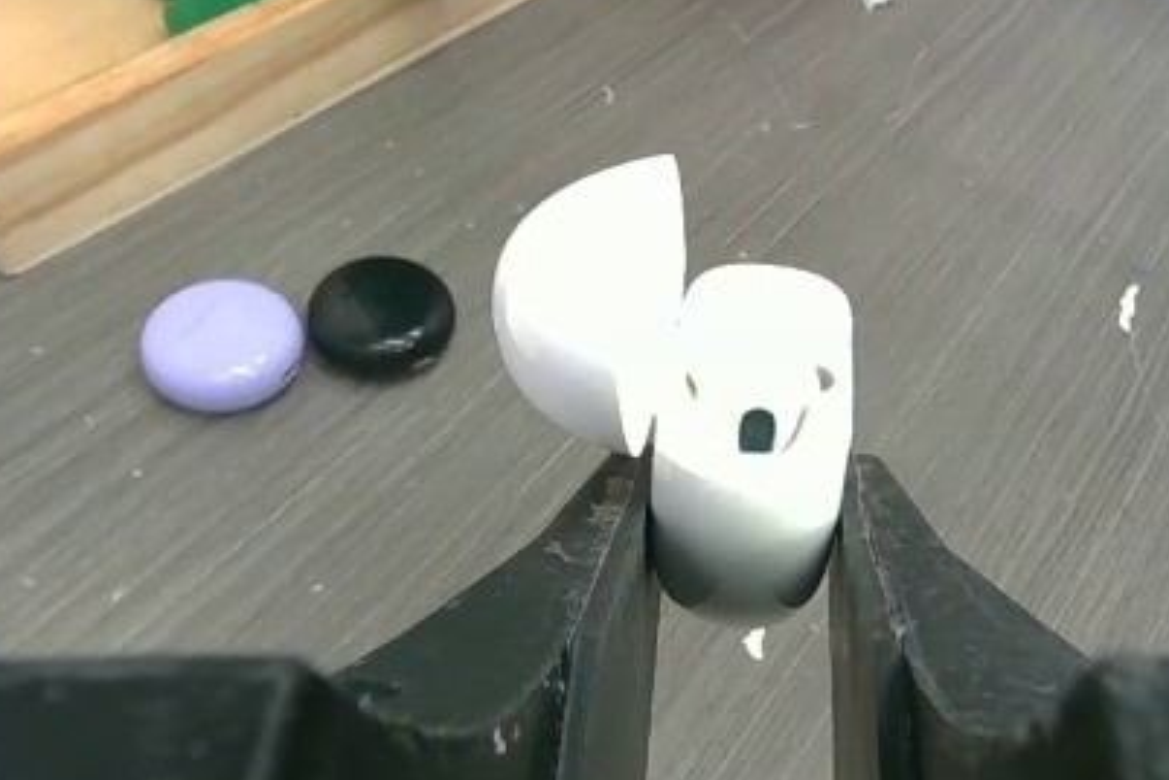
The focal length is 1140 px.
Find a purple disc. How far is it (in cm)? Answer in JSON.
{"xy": [222, 347], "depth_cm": 36.0}
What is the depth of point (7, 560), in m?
0.321
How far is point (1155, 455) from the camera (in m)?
0.428
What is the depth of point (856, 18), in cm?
59.6
